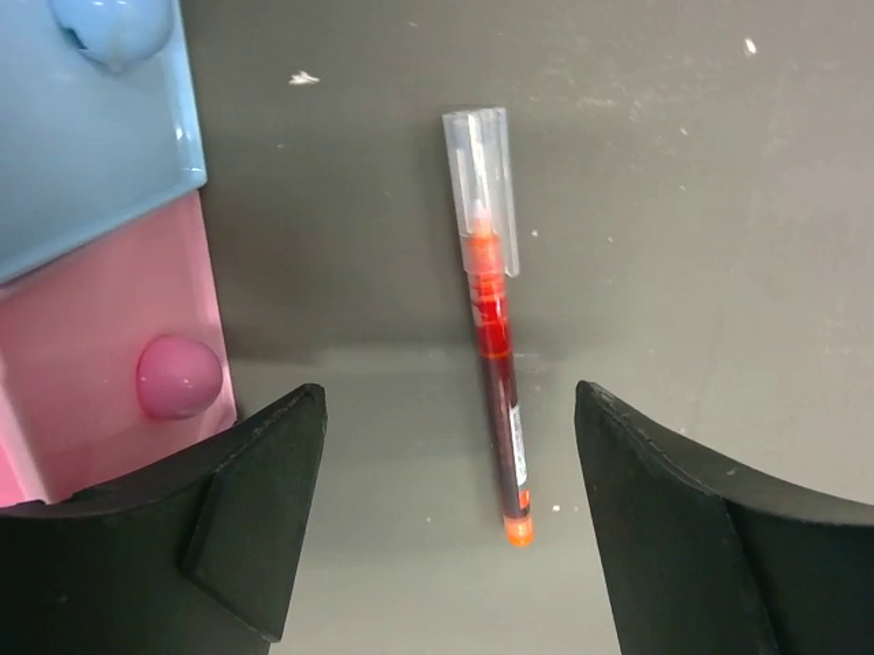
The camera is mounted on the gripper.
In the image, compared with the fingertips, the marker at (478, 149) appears higher.
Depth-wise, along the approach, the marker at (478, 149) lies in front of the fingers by 37 mm.
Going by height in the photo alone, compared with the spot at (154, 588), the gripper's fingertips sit higher.
